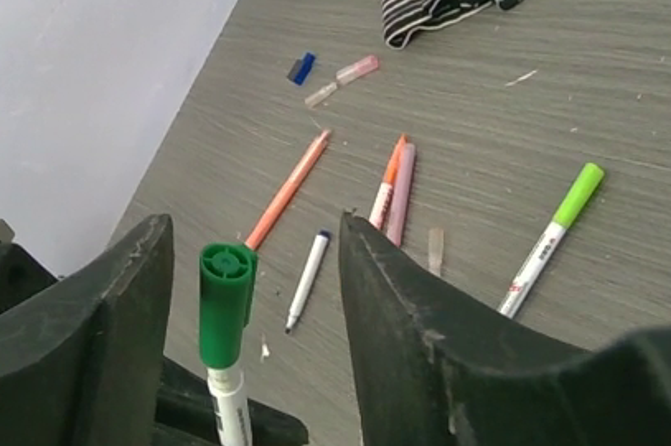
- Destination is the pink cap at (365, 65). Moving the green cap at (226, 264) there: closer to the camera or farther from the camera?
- Farther
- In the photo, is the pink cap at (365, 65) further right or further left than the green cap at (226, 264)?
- Right
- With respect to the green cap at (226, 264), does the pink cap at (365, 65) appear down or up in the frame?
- Up
